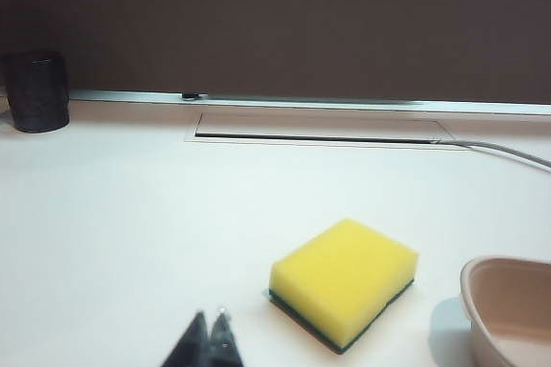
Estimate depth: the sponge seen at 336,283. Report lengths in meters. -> The camera is 0.306m from the sponge seen at 336,283.
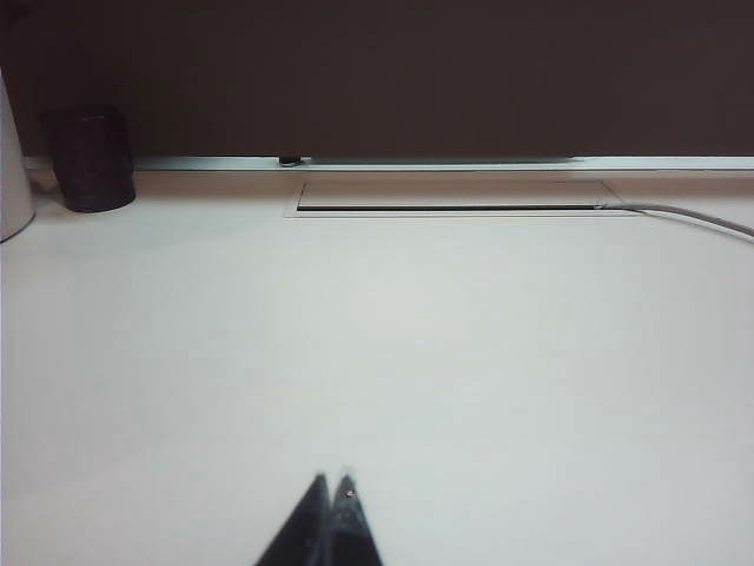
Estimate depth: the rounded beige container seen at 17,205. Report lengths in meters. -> The camera is 0.532m from the rounded beige container seen at 17,205.
